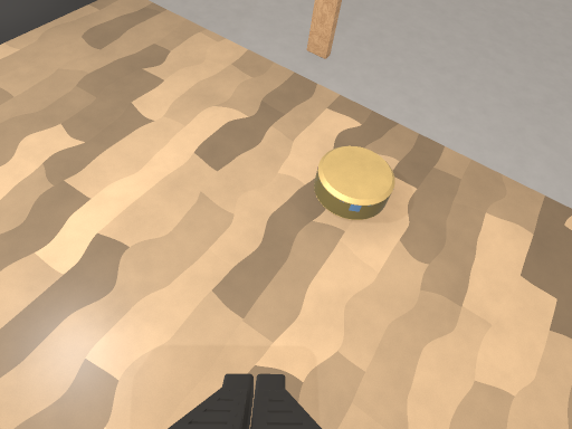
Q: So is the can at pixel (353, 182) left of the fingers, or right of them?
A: right
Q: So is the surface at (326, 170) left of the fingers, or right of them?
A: right
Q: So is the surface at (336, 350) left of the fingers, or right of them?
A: right
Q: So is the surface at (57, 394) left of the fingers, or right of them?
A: left
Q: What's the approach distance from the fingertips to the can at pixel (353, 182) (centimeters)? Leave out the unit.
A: 32.4
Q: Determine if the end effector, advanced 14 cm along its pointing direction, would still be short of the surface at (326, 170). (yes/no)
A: yes
